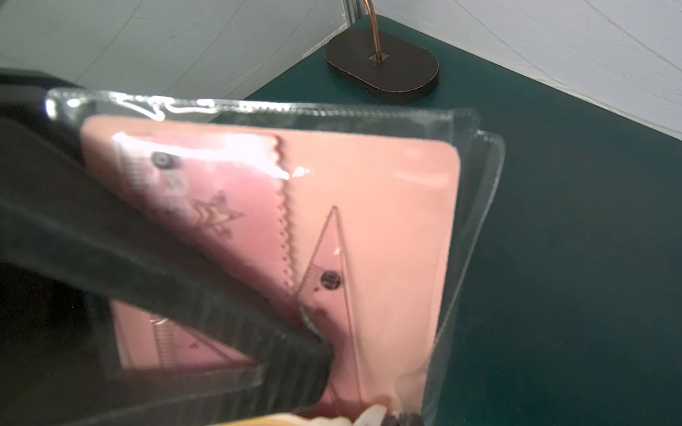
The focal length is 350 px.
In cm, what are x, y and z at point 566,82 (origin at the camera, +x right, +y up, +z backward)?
(33.9, 18.3, -49.8)

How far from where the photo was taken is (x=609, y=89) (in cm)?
45.3

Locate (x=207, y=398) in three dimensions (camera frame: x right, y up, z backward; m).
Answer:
(-0.027, -0.036, -0.074)

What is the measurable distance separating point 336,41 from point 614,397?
2.164 ft

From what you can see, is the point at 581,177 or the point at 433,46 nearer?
the point at 581,177

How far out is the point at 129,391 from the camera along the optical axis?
78mm

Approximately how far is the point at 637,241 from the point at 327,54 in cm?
55.5

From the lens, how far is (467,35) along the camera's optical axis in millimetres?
589

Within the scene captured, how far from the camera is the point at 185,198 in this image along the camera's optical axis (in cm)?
7.4

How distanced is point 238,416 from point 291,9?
712mm

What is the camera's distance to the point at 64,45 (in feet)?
1.69

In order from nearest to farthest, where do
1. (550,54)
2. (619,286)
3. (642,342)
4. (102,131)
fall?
(102,131)
(642,342)
(619,286)
(550,54)

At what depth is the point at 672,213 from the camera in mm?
362

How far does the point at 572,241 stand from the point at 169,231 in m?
0.42

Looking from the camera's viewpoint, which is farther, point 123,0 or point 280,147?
point 123,0

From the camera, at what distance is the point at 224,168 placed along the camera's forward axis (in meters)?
0.07

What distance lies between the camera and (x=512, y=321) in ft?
1.08

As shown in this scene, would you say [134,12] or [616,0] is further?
[134,12]

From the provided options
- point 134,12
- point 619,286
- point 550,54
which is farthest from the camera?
point 134,12

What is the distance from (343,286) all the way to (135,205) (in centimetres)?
4.3

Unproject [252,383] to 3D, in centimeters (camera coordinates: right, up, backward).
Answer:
(-1.8, -3.4, -7.4)

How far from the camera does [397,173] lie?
7.1 centimetres
